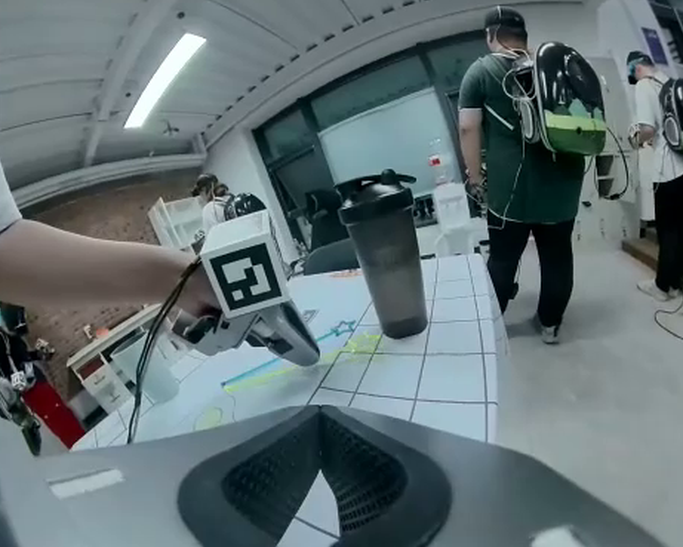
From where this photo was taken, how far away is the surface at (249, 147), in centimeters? ~277.5 centimeters
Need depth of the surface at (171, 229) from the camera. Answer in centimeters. ~223.1 centimeters
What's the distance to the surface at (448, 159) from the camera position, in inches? ~77.1 inches
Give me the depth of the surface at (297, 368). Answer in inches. ~11.9 inches
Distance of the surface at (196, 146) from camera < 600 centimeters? Yes
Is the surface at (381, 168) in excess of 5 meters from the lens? No
